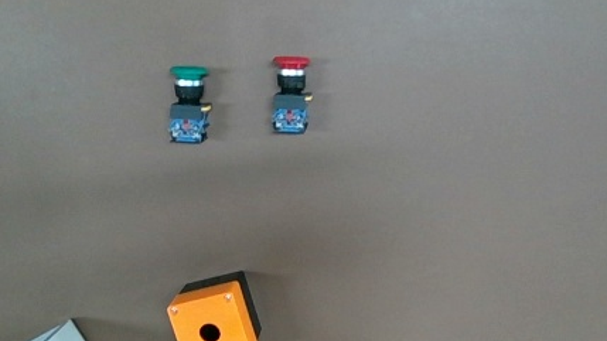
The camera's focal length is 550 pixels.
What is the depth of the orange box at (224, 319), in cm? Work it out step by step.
Physical size ≈ 8.7 cm
Edges: (175, 335), (255, 310)
Size in pixels = √((255 − 175)² + (335 − 310)²) = 84 px
Distance from the camera = focal length × physical size ÷ size in pixels = 550 × 8.7 ÷ 84 = 57.0 cm
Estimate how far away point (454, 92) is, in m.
0.587
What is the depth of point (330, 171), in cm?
60.3
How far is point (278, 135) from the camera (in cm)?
59.6
